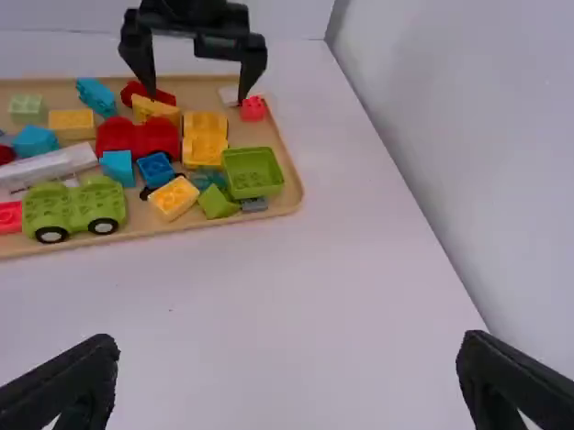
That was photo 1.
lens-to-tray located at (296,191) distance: 47.4 cm.
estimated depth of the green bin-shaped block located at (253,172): 44.0 cm.
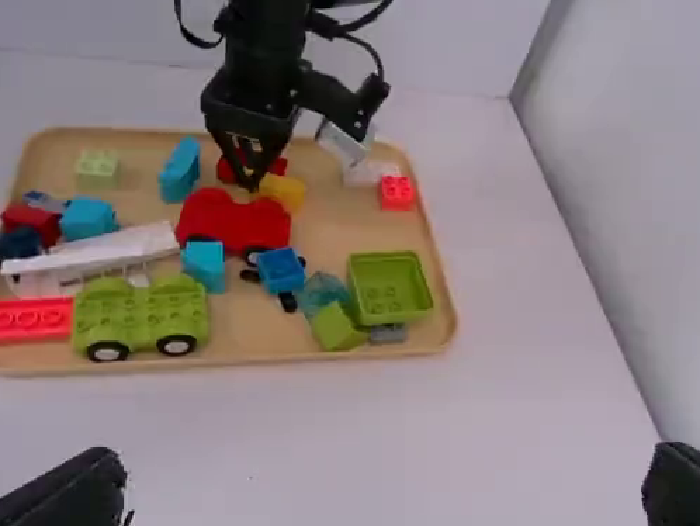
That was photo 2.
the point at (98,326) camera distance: 40.8 cm.
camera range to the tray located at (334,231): 54.2 cm.
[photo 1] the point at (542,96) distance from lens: 36.0 cm.
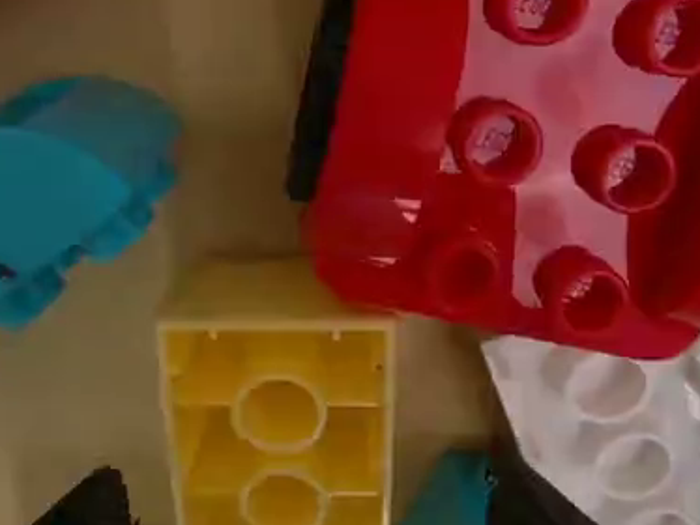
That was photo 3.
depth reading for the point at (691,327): 9.8 cm.
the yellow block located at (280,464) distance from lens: 10.7 cm.
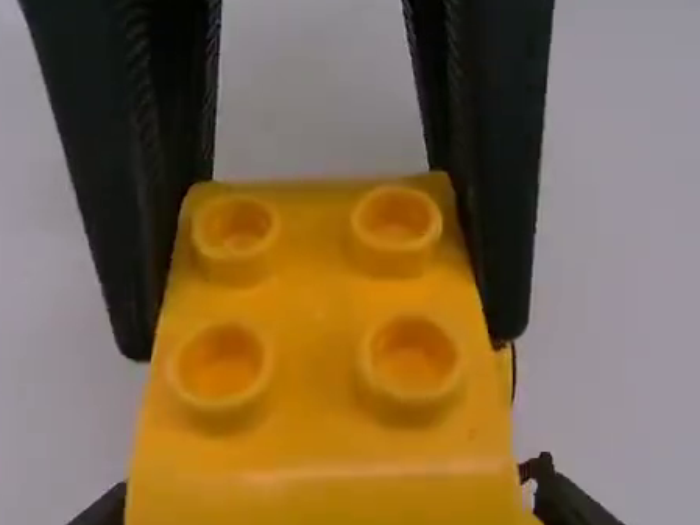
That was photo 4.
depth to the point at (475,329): 5.9 cm.
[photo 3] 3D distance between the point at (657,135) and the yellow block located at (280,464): 6.7 cm.
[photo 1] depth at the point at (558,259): 36.2 cm.
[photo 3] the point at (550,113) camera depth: 8.8 cm.
